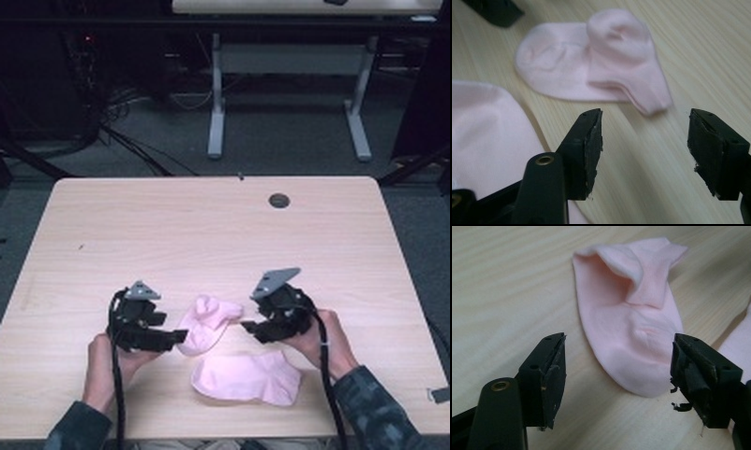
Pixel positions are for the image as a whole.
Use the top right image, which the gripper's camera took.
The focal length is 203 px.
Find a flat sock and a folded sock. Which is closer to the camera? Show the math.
Flat sock: pixel (472, 130), depth ≈ 14.7 cm
Folded sock: pixel (599, 65), depth ≈ 17.7 cm
Depths: 14.7 < 17.7
Answer: flat sock
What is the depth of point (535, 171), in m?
0.064
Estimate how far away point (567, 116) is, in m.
0.160
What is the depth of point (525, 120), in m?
0.147
